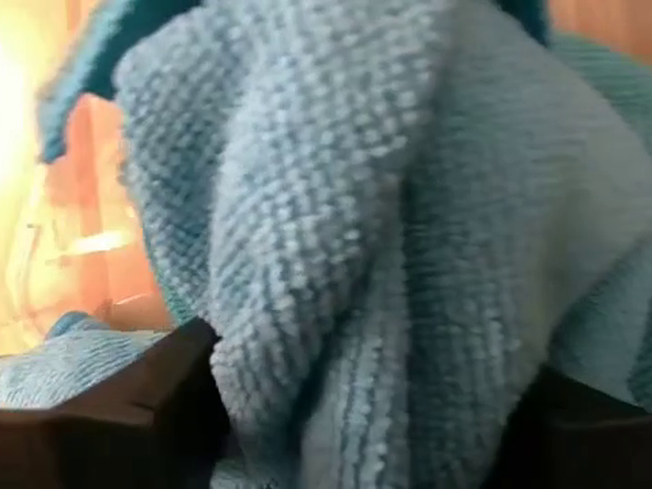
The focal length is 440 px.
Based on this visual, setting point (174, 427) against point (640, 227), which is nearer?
point (174, 427)

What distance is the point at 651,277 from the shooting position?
0.092m

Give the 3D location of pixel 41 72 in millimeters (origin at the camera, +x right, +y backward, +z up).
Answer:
(-92, -134, 56)

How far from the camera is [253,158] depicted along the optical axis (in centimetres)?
6.3

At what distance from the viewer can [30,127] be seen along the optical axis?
137mm

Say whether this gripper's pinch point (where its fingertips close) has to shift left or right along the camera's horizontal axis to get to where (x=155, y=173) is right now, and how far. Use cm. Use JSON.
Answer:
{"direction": "left", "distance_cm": 2.8}

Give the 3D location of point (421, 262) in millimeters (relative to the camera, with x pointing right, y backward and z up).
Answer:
(14, -66, -3)

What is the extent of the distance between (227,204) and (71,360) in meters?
0.075

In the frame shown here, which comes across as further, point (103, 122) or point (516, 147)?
point (103, 122)

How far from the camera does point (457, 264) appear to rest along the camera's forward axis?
2.59 inches

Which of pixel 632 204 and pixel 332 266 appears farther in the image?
pixel 632 204

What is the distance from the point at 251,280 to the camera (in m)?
0.063

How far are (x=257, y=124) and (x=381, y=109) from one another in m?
0.017

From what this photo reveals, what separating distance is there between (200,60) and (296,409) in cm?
5.6

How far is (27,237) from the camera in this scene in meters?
0.142

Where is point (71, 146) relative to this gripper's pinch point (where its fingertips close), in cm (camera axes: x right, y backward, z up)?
(-8.2, -2.5, 5.2)

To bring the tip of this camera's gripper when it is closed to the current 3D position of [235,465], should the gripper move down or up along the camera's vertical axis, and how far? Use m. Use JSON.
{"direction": "down", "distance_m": 0.019}

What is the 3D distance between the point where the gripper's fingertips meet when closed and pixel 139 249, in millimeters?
67

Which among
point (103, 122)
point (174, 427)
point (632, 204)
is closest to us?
point (174, 427)

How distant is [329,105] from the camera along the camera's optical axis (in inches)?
2.35

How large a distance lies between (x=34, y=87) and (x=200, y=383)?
0.408 ft

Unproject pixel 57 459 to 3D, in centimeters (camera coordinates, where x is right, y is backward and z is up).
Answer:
(-2.1, -3.3, -1.7)

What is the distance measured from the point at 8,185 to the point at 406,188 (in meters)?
0.143

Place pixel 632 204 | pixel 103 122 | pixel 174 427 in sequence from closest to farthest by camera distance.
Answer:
pixel 174 427 < pixel 632 204 < pixel 103 122

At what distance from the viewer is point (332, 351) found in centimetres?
6.4

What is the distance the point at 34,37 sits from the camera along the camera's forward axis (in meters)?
0.133

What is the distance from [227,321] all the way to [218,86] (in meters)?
0.036
